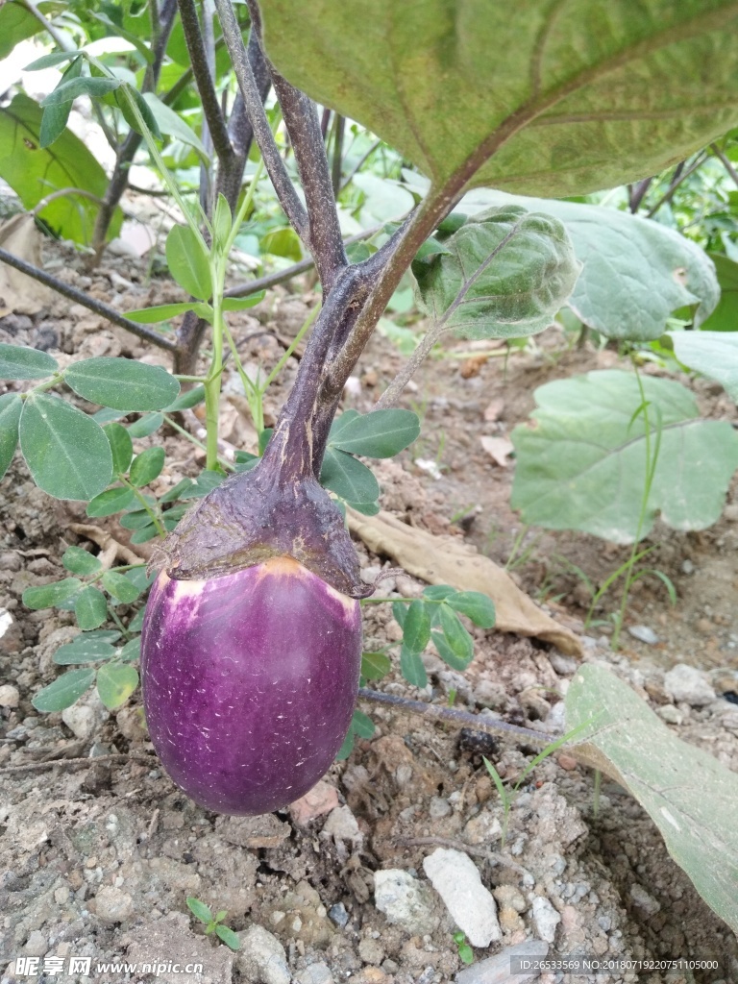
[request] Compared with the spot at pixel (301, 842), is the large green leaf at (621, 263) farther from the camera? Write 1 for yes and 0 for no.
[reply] 1
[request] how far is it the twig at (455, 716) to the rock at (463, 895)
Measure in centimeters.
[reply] about 8cm
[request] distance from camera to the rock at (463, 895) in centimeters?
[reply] about 49cm
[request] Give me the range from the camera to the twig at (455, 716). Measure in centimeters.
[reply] about 54cm
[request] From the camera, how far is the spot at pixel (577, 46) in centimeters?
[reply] about 33cm
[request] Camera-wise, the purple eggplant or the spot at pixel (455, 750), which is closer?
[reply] the purple eggplant
